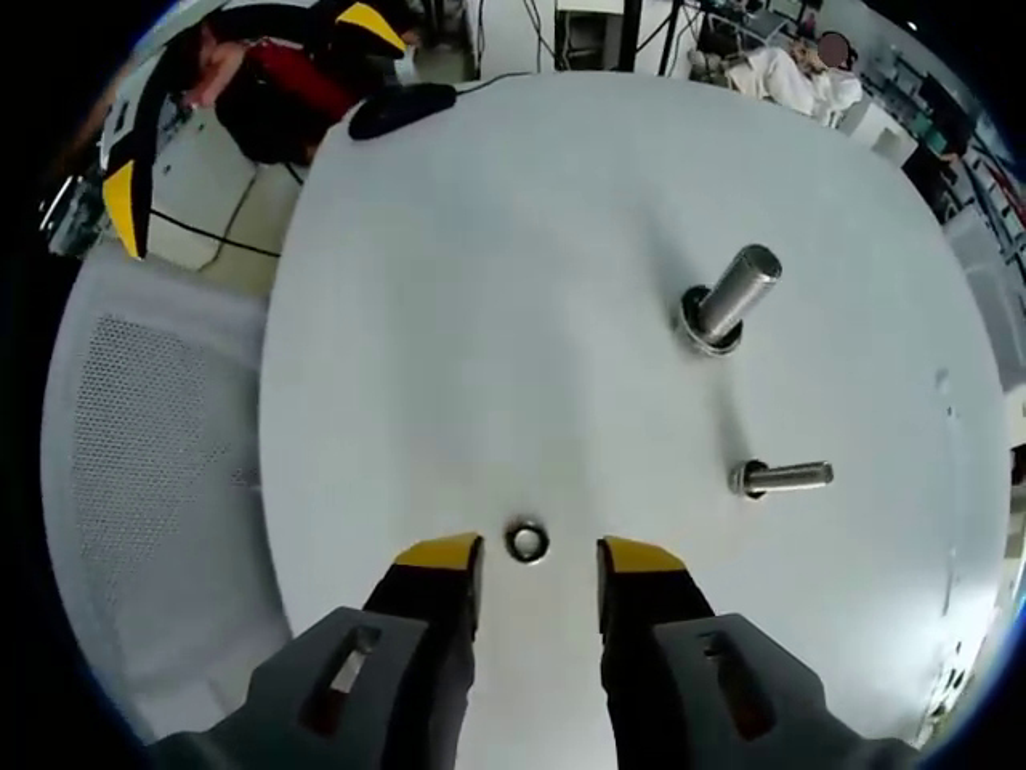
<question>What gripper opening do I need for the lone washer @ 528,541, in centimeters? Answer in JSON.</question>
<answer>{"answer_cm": 1.9}</answer>
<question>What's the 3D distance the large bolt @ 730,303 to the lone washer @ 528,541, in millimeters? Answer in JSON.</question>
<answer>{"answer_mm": 134}</answer>
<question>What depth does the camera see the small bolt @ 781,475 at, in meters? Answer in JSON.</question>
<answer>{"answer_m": 0.107}</answer>
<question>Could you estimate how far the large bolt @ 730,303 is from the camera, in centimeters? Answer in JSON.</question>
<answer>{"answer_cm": 12.0}</answer>
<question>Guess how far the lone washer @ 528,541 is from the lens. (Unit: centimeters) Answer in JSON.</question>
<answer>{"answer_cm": 14.0}</answer>
